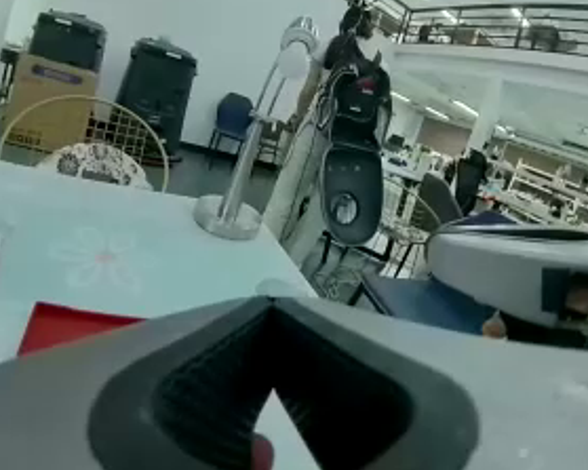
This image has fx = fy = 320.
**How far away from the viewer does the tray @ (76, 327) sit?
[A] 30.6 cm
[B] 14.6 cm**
A

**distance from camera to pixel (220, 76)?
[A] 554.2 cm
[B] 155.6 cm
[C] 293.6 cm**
C

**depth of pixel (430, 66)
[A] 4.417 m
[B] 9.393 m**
A

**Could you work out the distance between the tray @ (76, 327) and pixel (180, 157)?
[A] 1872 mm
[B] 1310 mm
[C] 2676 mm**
C

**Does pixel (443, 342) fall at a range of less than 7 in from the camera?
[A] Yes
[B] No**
A

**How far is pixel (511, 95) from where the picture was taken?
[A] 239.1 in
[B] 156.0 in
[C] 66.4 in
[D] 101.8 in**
B

